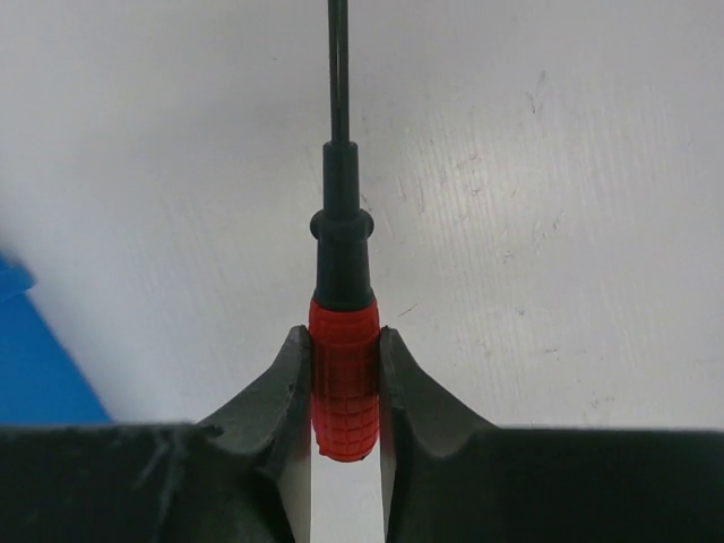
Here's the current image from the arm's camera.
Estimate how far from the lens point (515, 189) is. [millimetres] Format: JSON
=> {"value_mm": 261}
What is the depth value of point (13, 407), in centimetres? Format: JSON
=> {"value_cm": 24.6}
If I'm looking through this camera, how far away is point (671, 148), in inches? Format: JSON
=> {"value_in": 10.0}
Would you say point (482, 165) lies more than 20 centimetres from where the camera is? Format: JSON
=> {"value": true}
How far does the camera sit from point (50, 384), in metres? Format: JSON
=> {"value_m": 0.276}
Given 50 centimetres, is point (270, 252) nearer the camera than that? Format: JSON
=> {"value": true}
